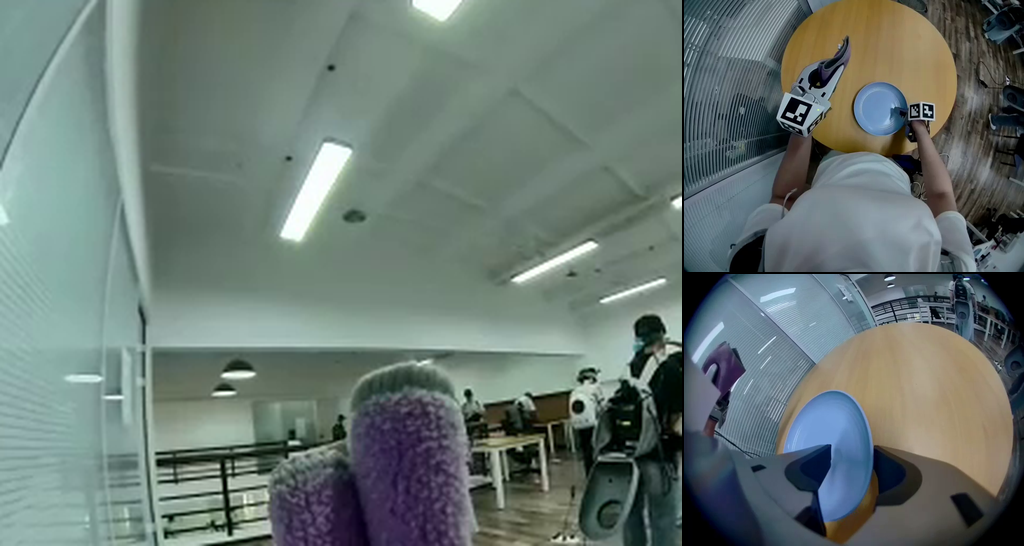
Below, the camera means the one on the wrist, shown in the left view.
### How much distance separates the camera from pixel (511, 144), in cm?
approximately 353.8 centimeters

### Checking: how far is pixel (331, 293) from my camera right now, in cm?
approximately 458.3 centimeters

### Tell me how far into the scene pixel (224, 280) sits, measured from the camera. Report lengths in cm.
approximately 411.2 centimeters

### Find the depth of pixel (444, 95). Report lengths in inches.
approximately 119.9 inches

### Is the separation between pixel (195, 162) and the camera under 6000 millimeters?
yes

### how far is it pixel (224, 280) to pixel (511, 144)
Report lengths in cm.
approximately 346.9 centimeters

